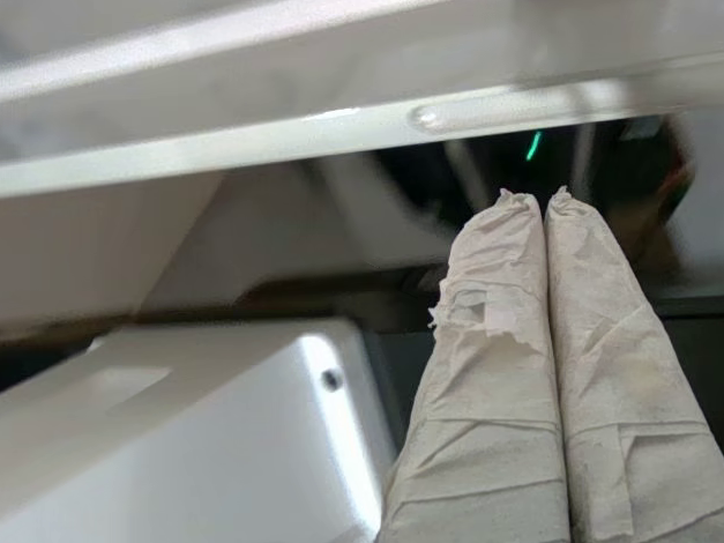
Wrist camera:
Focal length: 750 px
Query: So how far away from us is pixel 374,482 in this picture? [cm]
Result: 36.6 cm or so.
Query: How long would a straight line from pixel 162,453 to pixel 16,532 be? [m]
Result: Around 0.054 m, point to point.
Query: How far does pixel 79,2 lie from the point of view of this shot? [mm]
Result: It's 472 mm away.
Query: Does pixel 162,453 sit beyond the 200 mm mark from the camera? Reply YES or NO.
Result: YES
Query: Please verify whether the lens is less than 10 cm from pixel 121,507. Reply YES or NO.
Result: NO
